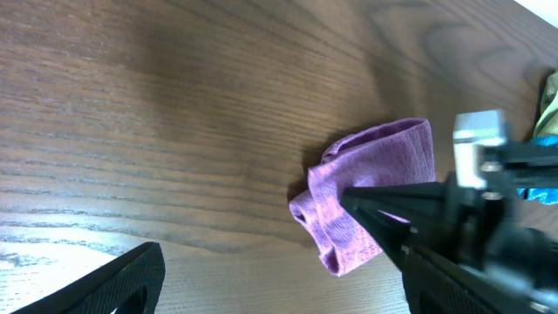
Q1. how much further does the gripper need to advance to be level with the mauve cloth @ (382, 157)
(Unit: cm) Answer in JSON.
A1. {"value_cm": 17.7}

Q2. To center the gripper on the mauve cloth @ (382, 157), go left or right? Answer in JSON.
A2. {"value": "right"}

